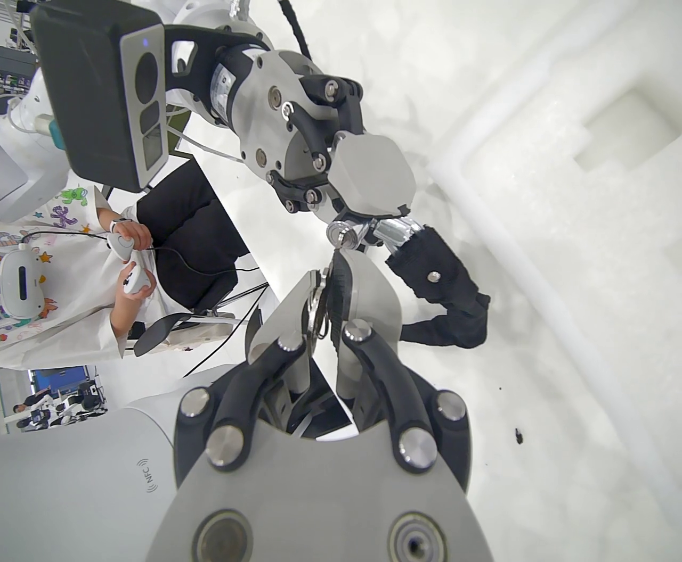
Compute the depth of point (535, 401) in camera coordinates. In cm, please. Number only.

20.5

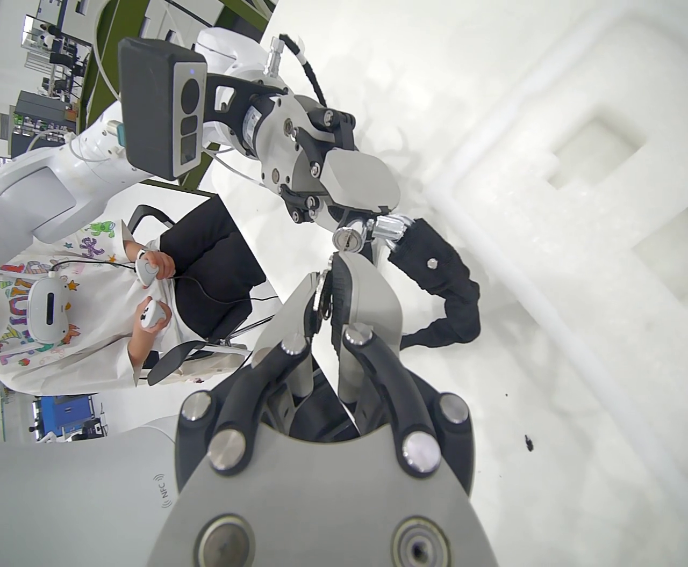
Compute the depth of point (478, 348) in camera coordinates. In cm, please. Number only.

24.7

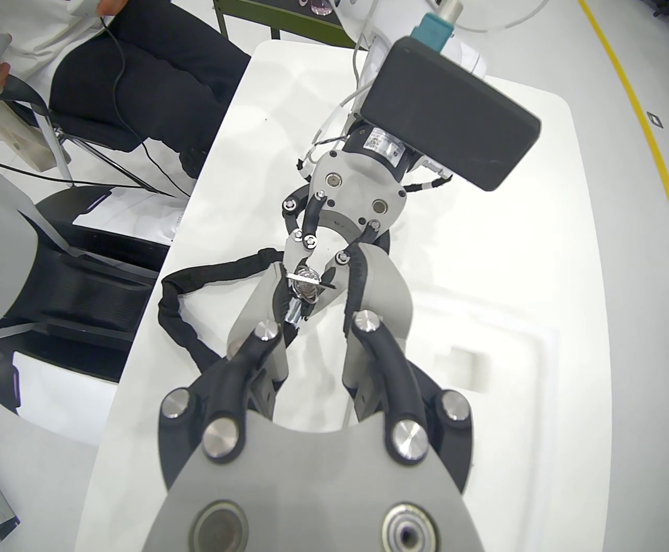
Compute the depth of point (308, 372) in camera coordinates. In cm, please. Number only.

28.8

